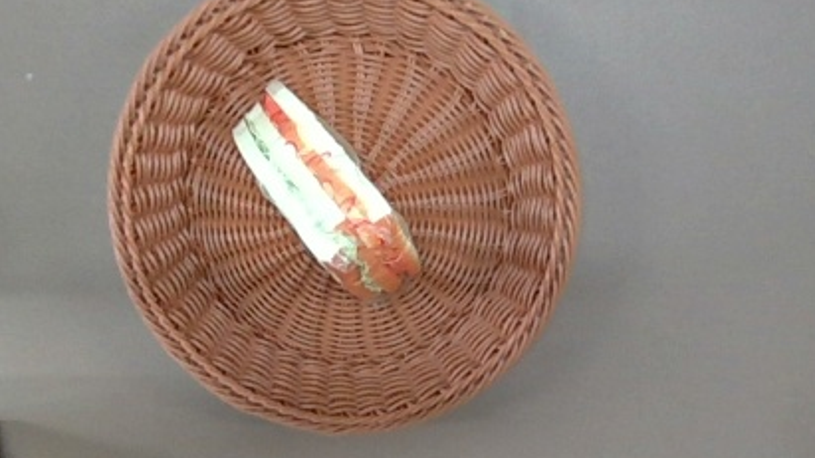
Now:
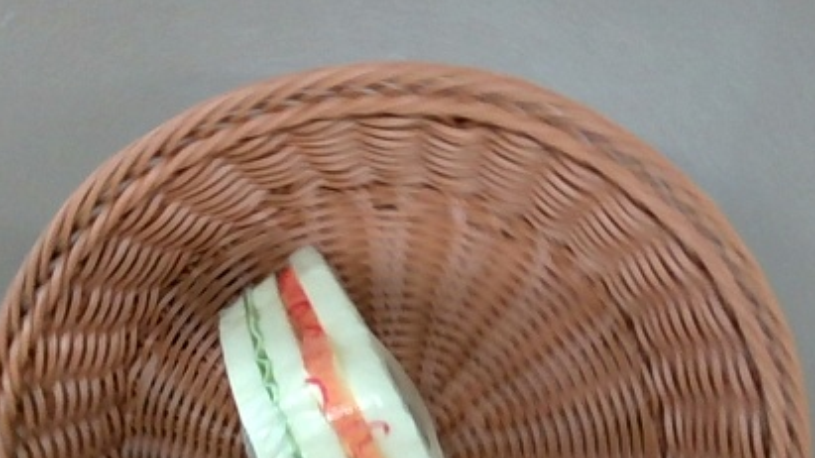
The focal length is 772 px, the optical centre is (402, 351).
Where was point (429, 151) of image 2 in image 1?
[331, 10]
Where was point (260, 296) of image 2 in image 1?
[252, 114]
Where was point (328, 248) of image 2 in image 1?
[286, 81]
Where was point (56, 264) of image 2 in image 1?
[139, 109]
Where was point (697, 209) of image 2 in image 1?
[480, 12]
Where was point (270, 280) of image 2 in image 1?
[257, 105]
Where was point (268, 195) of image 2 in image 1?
[246, 55]
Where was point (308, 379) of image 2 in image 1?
[286, 142]
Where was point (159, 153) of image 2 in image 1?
[183, 36]
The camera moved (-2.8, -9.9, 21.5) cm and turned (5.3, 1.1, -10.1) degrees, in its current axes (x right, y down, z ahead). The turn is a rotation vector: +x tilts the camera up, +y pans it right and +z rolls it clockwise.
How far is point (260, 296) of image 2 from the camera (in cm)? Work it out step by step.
Same point in image 1: (252, 114)
Lens distortion: small
With the camera's turn undone = (252, 114) rotated by (-5.3, -1.1, 10.1) degrees = (277, 166)
Shift in y = 166 − 296 = -130 px
Pixels from centre = 166 − 351 = -185 px
Depth = (focal length × move down − pixels from centre × move ahead) / shift = (772 × (-9.9) − (-185) × 21.5) / (-130) = (-7642.8 − (-3977.5)) / (-130) = -3665.3 / (-130) = 28.2 cm
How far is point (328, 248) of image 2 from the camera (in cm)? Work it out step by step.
Same point in image 1: (286, 81)
Lens distortion: small
With the camera's turn undone = (286, 81) rotated by (-5.3, -1.1, 10.1) degrees = (316, 141)
Shift in y = 141 − 248 = -107 px
Pixels from centre = 141 − 351 = -210 px
Depth = (focal length × move down − pixels from centre × move ahead) / shift = (772 × (-9.9) − (-210) × 21.5) / (-107) = (-7642.8 − (-4515)) / (-107) = -3127.8 / (-107) = 29.2 cm
